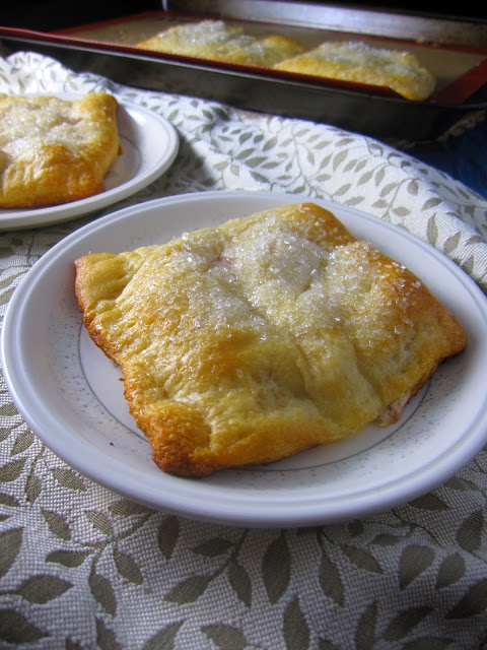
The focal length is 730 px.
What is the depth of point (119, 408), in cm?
24.4
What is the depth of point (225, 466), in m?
0.219
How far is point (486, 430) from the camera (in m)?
0.224
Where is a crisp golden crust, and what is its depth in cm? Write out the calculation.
Location: (261, 337)
Edge pixels: (93, 340), (462, 331)
Apparent size = sqrt((462 - 93)**2 + (340 - 331)**2) = 369 px
Actual size ~ 12.5 cm
Distance = focal length * actual size / apparent size = 730 * 12.5 / 369 = 24.7 cm
